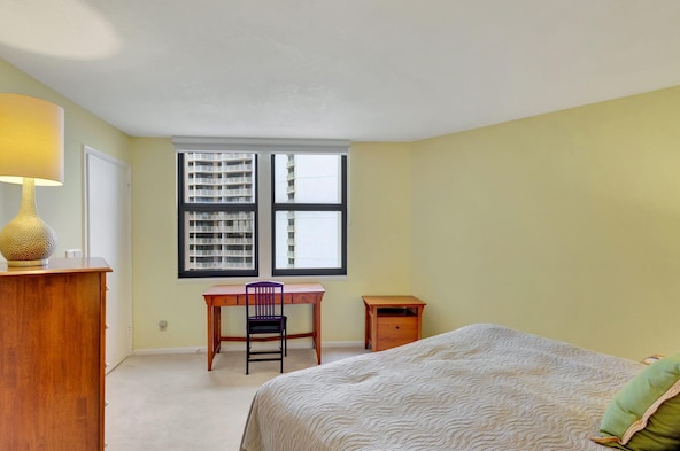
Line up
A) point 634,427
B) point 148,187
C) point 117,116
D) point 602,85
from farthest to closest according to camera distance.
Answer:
point 148,187 → point 117,116 → point 602,85 → point 634,427

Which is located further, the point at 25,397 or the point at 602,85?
the point at 602,85

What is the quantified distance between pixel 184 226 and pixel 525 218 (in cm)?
348

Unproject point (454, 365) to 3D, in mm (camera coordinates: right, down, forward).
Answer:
(561, 691, 1681)

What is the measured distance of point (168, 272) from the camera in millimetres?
3638

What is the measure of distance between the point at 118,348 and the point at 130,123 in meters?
2.19

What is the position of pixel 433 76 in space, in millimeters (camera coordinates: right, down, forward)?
(573, -919, 2085)

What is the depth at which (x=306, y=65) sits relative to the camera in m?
1.92

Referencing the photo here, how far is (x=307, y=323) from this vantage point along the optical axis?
384 centimetres

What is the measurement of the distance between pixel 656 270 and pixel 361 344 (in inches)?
106

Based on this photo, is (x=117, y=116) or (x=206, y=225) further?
(x=206, y=225)

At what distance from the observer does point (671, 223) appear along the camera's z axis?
2212 millimetres

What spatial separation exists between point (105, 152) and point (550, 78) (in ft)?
11.6

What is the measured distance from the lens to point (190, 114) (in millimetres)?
2780

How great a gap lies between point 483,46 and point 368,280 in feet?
9.07

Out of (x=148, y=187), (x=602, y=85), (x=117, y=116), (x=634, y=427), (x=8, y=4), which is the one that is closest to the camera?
(x=634, y=427)

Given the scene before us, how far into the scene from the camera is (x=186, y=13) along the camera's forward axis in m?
1.43

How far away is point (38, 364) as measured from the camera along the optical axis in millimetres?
1433

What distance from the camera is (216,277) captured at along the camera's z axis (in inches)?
147

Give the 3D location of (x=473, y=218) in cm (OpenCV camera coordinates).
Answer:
(133, -7, 340)

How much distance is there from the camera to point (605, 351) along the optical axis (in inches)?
98.6

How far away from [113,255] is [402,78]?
2.99 meters
